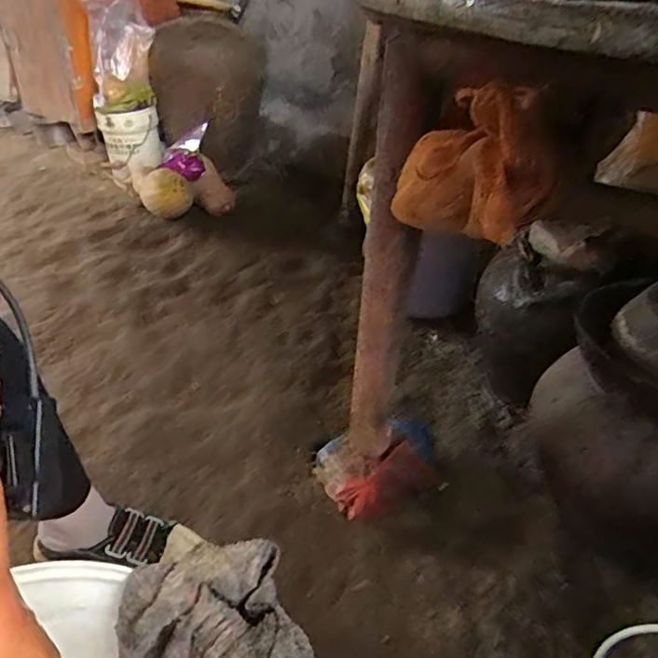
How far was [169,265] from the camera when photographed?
1342 millimetres

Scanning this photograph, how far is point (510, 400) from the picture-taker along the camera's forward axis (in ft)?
3.20

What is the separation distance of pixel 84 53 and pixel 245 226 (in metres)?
0.68

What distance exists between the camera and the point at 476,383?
1.05m

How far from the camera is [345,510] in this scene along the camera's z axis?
79.6 cm

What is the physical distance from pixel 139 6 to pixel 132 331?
1018 mm

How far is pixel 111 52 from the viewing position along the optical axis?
1514 mm

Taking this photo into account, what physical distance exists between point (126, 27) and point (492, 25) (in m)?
1.54

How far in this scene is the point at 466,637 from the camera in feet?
2.18

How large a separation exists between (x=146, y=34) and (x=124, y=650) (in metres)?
1.62

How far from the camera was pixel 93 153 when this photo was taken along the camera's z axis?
1754 millimetres

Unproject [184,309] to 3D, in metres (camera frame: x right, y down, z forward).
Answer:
(-0.312, -0.041, 1.170)

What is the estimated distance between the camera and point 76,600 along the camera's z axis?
39.0 centimetres

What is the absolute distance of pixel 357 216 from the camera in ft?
4.83

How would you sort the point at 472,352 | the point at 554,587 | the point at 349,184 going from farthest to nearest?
the point at 349,184
the point at 472,352
the point at 554,587

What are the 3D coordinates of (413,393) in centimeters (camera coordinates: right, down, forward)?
(16.3, 12.5, 105.1)

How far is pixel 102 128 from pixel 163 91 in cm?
21.7

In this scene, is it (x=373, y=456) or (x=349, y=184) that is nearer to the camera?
(x=373, y=456)

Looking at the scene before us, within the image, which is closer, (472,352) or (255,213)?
(472,352)

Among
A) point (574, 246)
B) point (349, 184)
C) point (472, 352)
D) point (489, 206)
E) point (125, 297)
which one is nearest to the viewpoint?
point (489, 206)

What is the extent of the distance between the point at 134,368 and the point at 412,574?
2.139ft

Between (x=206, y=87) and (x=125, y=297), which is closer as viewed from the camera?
(x=125, y=297)

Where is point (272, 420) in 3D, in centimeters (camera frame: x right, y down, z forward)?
(-9.7, 15.8, 93.5)
